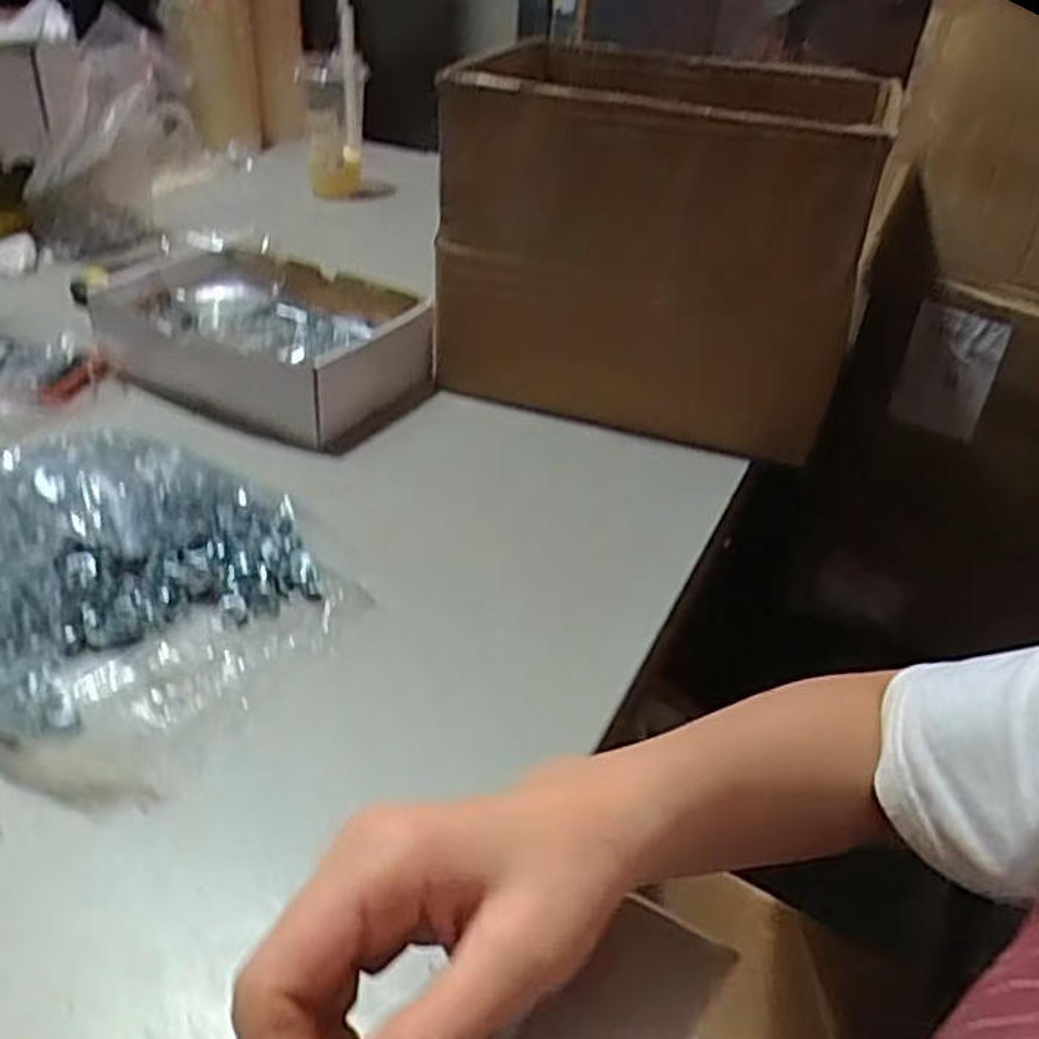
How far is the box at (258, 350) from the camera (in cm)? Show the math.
Edges: (86, 293), (428, 396)
Physical size ≈ 30.0 cm
Apparent size = √((428 − 86)² + (396 − 293)²) = 357 px
Focal length ≈ 920 px
Depth = focal length × physical size / apparent size = 920 × 30.0 / 357 = 77.3 cm
